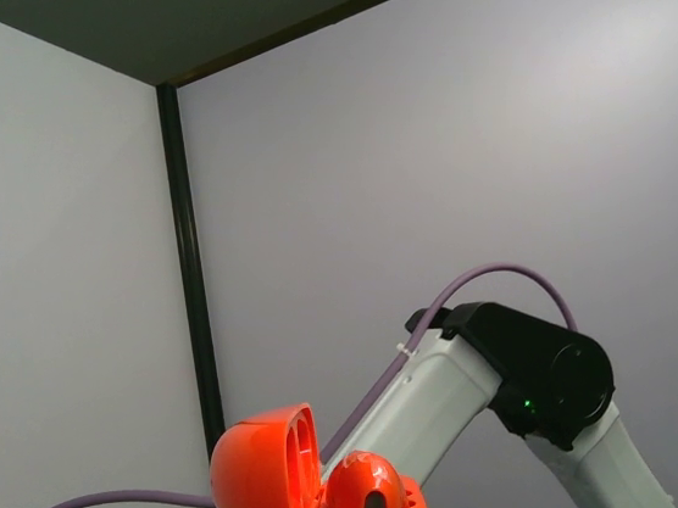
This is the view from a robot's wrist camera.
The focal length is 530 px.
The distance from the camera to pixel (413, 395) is 32 cm.
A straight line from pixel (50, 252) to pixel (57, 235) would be 3 cm long.
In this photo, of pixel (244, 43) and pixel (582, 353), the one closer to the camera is pixel (582, 353).
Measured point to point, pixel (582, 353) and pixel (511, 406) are 6 cm apart.
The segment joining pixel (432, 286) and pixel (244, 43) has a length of 209 cm.
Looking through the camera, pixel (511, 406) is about 36 cm away.
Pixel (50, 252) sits 81 cm from the camera.
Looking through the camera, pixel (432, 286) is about 85 cm away.
